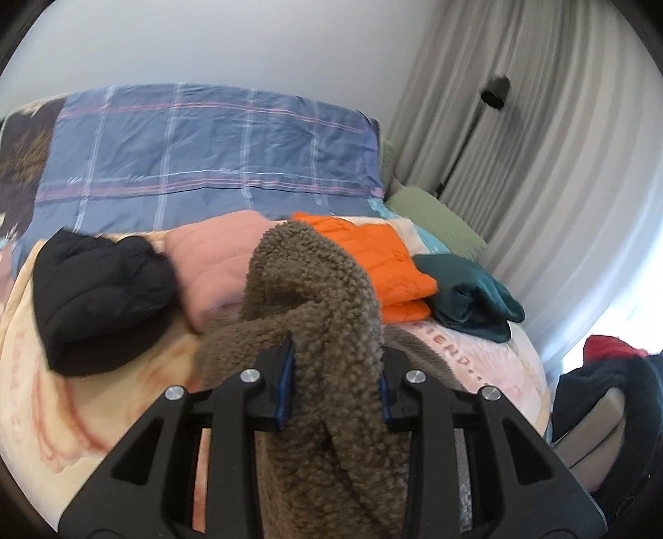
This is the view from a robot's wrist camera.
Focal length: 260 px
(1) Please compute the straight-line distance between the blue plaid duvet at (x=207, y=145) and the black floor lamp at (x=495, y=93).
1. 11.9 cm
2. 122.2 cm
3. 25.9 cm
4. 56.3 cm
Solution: 2
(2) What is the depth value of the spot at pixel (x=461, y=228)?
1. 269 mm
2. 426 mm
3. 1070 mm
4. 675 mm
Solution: 3
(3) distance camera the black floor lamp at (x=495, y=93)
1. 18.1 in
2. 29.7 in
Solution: 2
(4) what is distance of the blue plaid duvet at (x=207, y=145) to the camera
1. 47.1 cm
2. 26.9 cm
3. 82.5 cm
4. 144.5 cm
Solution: 3
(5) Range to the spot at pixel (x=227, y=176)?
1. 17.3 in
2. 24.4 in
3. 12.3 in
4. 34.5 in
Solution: 4
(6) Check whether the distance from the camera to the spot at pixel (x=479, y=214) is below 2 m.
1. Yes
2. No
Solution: 1
